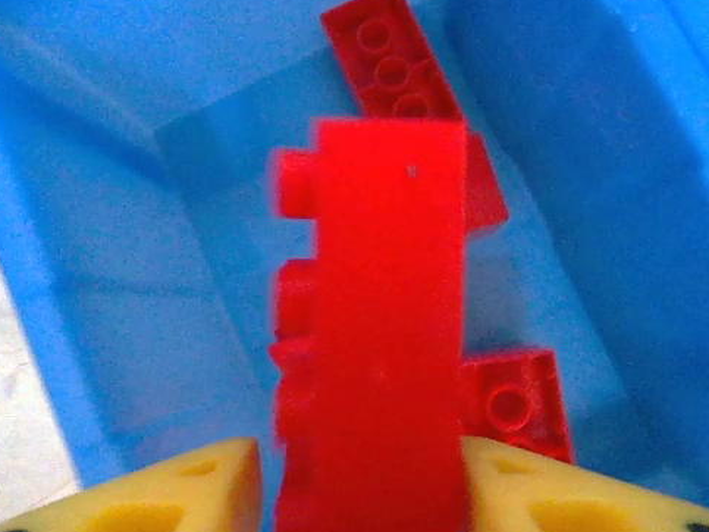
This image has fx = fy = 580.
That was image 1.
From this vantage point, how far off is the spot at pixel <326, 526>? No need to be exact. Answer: Maybe 0.08 m.
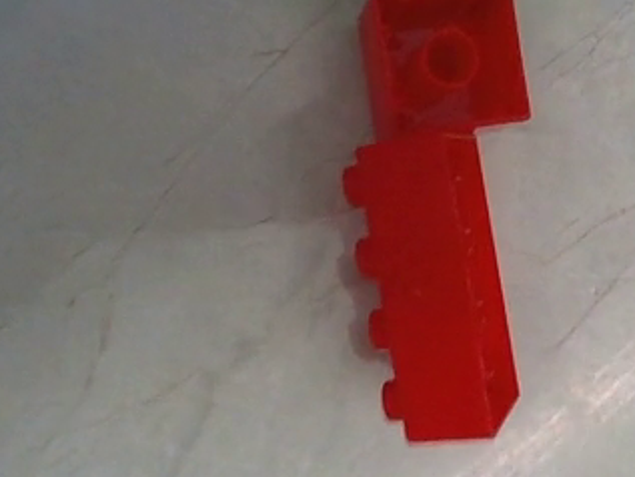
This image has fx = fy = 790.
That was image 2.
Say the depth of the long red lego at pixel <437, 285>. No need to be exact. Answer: It's 0.16 m away.
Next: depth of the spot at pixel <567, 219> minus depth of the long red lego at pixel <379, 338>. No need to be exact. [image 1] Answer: Looks like 0.12 m.
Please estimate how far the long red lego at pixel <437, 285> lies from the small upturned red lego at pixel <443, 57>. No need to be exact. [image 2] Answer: About 0.05 m.
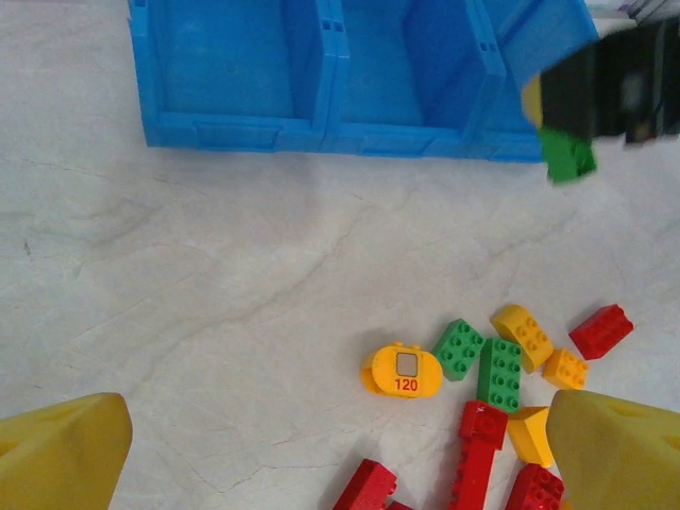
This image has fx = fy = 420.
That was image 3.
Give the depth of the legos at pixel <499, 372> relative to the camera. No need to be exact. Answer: Roughly 0.38 m.
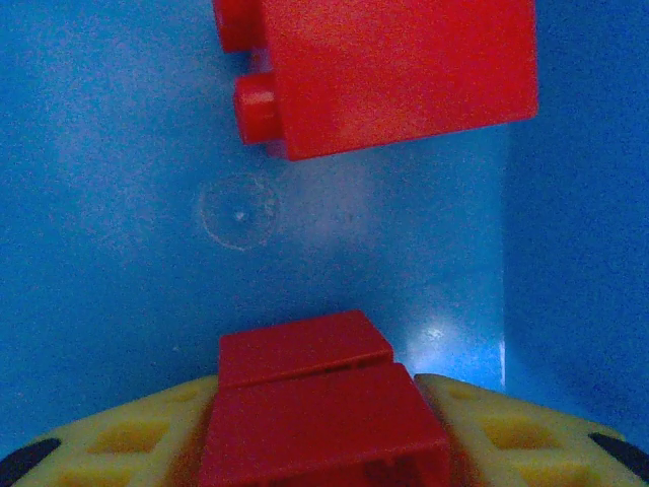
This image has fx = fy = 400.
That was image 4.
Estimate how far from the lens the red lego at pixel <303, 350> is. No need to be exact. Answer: Around 0.08 m.
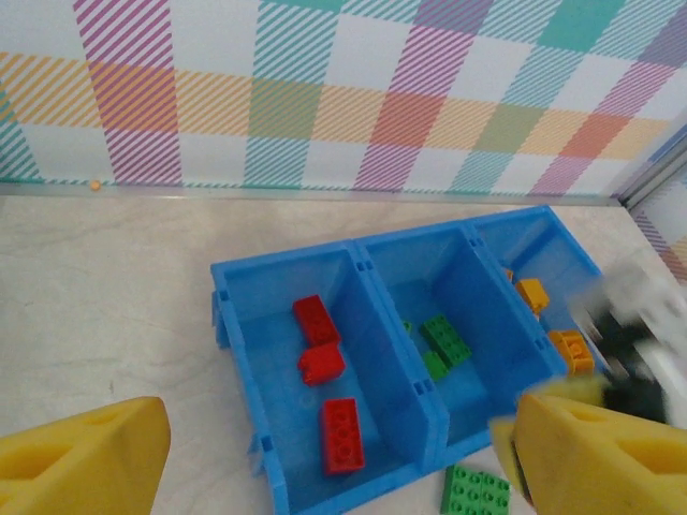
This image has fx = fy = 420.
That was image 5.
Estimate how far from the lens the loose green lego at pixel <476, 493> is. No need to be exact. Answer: It's 0.43 m away.
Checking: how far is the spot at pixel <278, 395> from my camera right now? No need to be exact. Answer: Close to 0.46 m.
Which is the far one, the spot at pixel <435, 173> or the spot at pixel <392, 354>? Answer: That would be the spot at pixel <435, 173>.
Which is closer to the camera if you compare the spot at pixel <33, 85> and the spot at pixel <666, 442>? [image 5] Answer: The spot at pixel <666, 442> is in front.
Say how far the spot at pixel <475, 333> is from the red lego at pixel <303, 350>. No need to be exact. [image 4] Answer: Close to 0.06 m.
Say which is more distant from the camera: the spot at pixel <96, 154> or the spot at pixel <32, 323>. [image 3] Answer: That's the spot at pixel <96, 154>.
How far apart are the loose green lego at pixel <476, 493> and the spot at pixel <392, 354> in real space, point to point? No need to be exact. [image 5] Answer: approx 0.17 m
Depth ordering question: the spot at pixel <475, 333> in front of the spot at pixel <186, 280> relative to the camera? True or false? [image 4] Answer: False.
